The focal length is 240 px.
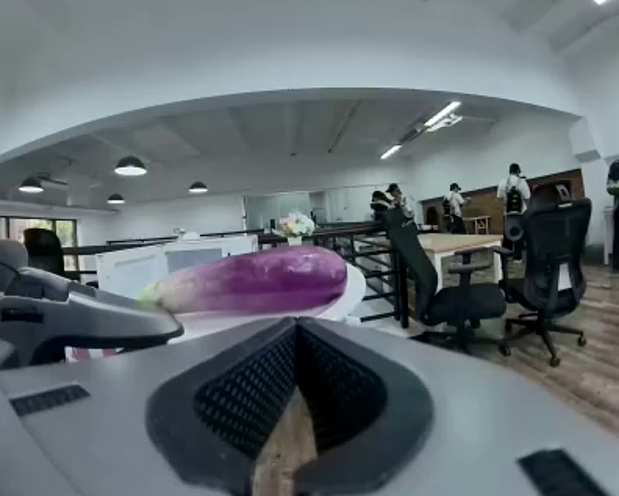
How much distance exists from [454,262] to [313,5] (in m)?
2.640

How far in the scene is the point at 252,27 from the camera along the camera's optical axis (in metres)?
1.507

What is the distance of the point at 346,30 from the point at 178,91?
1621mm

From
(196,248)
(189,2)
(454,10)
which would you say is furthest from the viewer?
(454,10)

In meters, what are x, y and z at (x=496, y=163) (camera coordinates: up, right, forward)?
(1.603, 3.903, 3.952)

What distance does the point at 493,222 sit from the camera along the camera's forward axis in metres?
4.315

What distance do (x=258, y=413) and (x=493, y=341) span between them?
6.306ft

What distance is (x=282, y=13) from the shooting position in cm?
150.0

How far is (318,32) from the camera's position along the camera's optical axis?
5.179 ft

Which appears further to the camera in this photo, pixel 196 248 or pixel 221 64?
pixel 221 64

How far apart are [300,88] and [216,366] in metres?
2.073

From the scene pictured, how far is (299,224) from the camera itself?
3.890ft

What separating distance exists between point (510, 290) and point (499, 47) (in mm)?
2780

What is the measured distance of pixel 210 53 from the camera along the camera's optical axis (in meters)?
1.522

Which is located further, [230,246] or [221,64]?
[221,64]

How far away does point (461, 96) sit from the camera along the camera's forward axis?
1.832 m

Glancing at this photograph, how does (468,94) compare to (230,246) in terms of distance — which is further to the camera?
(468,94)

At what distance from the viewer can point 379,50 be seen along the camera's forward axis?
1.658 metres

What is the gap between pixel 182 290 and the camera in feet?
0.478

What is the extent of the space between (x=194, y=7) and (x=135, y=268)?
7.899ft

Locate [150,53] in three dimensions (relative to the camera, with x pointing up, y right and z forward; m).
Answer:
(1.717, -1.473, 1.449)

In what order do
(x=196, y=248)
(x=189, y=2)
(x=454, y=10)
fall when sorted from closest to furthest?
(x=196, y=248) < (x=189, y=2) < (x=454, y=10)

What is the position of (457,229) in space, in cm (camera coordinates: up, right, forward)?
(33.1, 328.3, 478.0)
